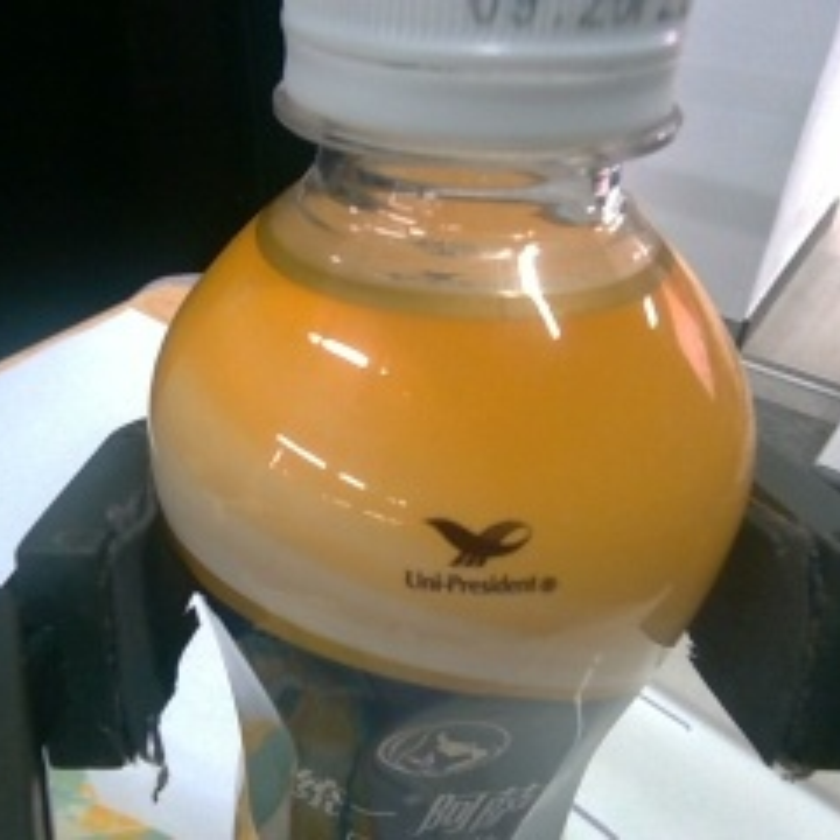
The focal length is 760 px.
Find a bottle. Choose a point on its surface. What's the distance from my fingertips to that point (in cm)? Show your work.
Where the fingertips would meet: at (419, 463), depth ≈ 11.2 cm
Bottle: at (449, 456), depth ≈ 6.0 cm
Forward = object depth - fingertip depth = 6.0 - 11.2 = -5.2 cm
Right of the fingertips ≈ -0.2 cm
Down from the fingertips ≈ -0.4 cm
Straight-line distance = sqrt(forward^2 + right^2 + down^2) = sqrt((-5.2)^2 + (-0.2)^2 + (-0.4)^2) = 5.2 cm
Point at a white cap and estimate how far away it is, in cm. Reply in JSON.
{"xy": [484, 61], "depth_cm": 5.4}
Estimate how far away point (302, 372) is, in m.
0.064
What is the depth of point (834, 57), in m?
1.290
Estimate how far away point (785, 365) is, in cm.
153.6
